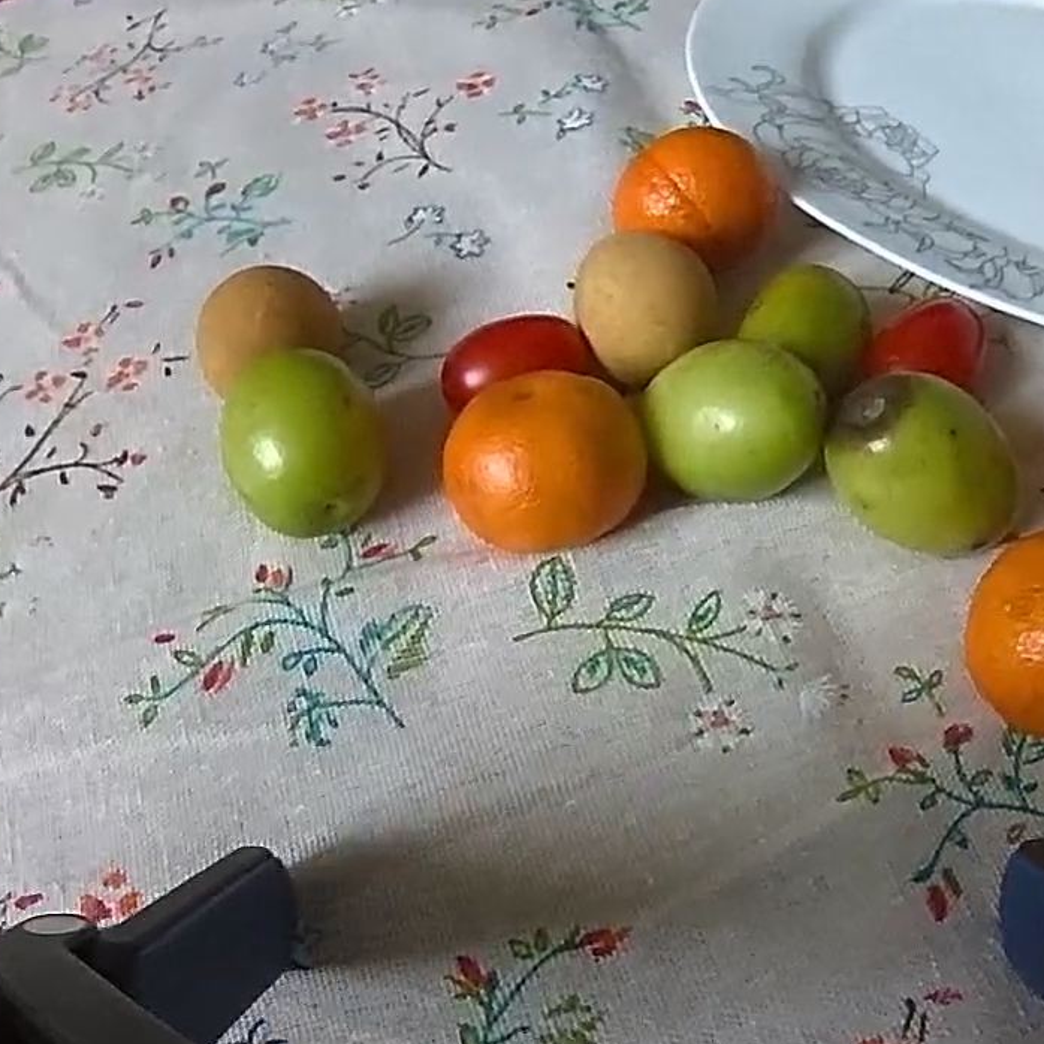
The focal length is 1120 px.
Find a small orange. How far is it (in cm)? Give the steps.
Position in the image: (702, 187)
Opposite edges: (630, 162), (771, 220)
Size in the image = sqrt((771 - 630)^2 + (220 - 162)^2) = 152 px
True size ≈ 3.1 cm
Distance from the camera = focal length * true size / size in the image = 1120 * 3.1 / 152 = 22.8 cm
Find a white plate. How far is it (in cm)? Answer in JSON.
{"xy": [966, 99], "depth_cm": 26.9}
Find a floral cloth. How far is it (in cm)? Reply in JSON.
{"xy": [643, 827], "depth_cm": 16.3}
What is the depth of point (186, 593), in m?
0.19
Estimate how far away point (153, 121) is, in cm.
27.5
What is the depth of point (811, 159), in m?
0.23
